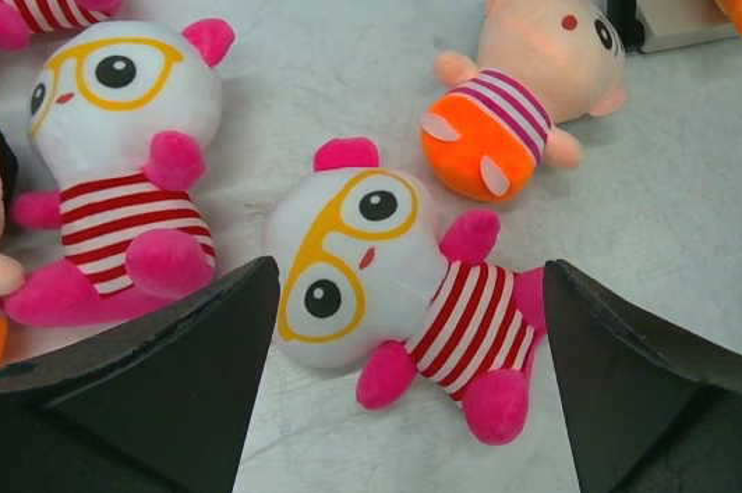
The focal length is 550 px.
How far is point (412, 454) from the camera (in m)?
0.343
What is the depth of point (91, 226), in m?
0.304
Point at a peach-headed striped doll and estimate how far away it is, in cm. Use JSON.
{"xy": [547, 68], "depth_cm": 35.7}
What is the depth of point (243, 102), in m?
0.410
